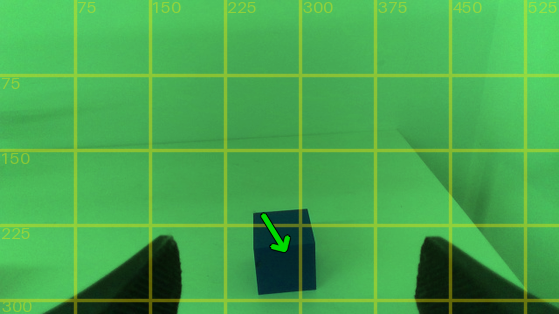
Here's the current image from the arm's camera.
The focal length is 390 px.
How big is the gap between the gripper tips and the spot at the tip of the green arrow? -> approximately 0.199 m
